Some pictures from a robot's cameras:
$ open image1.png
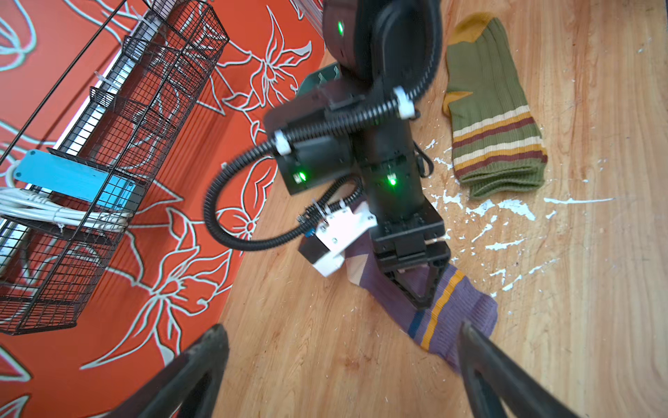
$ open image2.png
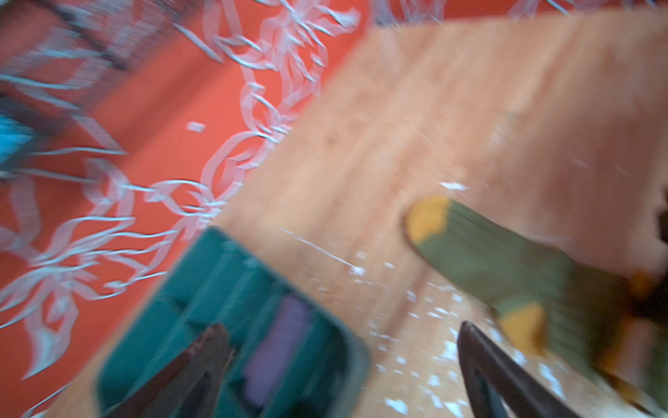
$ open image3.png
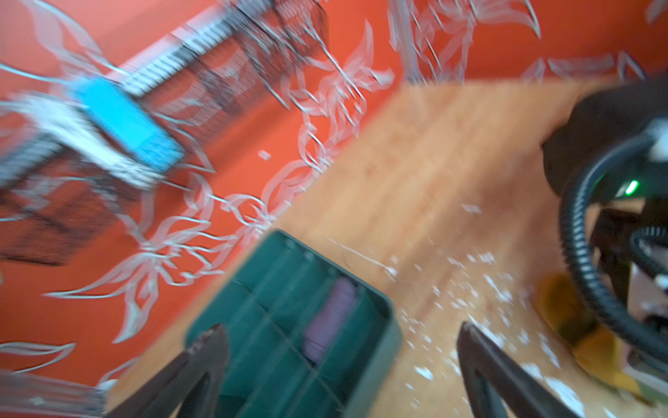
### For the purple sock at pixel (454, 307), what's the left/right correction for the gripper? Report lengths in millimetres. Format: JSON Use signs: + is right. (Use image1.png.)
{"right_mm": 136}

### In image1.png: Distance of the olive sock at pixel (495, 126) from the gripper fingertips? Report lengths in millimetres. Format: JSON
{"value_mm": 342}

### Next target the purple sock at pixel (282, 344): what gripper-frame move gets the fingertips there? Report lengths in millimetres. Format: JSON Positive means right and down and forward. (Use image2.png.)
{"right_mm": -59, "down_mm": 150, "forward_mm": 98}

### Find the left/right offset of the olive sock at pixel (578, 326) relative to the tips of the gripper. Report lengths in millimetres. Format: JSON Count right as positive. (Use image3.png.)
{"right_mm": 261}

